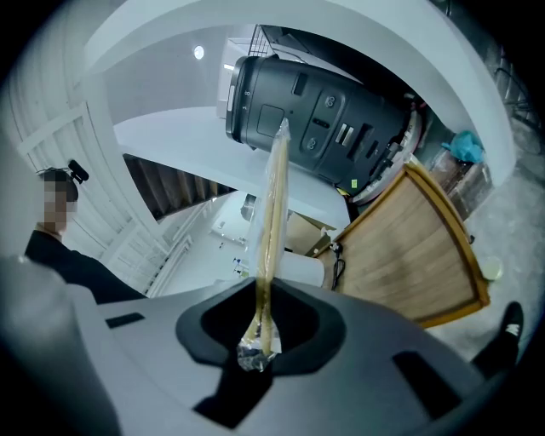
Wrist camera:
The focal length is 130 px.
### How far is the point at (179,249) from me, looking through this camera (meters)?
~2.759 m

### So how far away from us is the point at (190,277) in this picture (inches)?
~107.7 in

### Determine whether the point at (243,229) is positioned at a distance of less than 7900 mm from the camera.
yes

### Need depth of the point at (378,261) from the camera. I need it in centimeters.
~22.7 cm

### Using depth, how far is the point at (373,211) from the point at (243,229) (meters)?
~3.603 m

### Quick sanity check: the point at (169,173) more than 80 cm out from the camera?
yes

